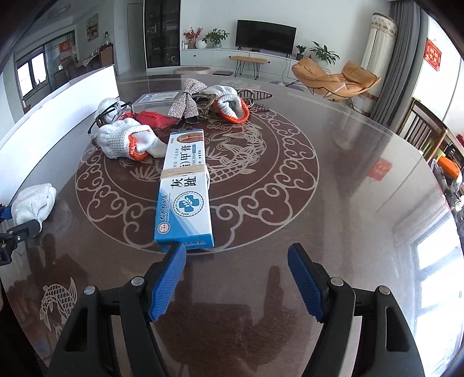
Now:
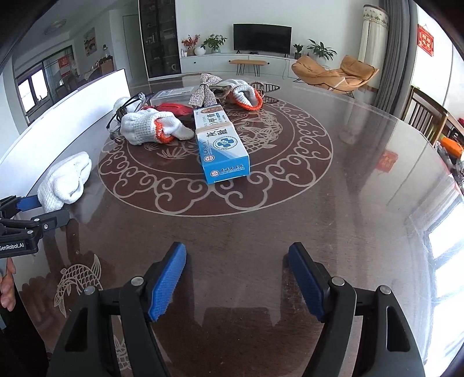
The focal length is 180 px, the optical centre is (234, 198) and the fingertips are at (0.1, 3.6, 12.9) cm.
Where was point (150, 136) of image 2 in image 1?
[124, 153]
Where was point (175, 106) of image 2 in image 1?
[153, 116]
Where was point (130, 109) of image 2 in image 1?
[107, 119]
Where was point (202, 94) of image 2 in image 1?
[184, 105]
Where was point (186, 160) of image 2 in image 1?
[157, 184]
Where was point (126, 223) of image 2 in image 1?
[98, 249]
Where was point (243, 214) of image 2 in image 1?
[207, 254]
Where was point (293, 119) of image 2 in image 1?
[280, 135]
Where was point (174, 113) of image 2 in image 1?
[151, 125]
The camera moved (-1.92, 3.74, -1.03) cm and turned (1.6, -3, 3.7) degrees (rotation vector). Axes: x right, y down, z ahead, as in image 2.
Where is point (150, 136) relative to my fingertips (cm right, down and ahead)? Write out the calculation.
In image 1: (124, 153)
Lens distortion: too large to triangulate
Estimated depth ≈ 19.7 cm
Right of the camera ≈ -10.5 cm
Down from the camera ≈ -7.8 cm
Offset = (right, down, depth) − fingertips = (-10.5, -7.8, 19.7) − (0.1, 3.6, 12.9) = (-10.6, -11.4, 6.8) cm
If I closed now, would that point be between the fingertips? no
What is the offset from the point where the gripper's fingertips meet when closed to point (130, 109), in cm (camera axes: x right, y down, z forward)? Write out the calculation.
In image 1: (107, 119)
Lens distortion: too large to triangulate
Estimated depth ≈ 22.3 cm
Right of the camera ≈ -16.6 cm
Down from the camera ≈ -14.2 cm
Offset = (right, down, depth) − fingertips = (-16.6, -14.2, 22.3) − (0.1, 3.6, 12.9) = (-16.7, -17.8, 9.4) cm
If I closed now, would that point be between the fingertips? no
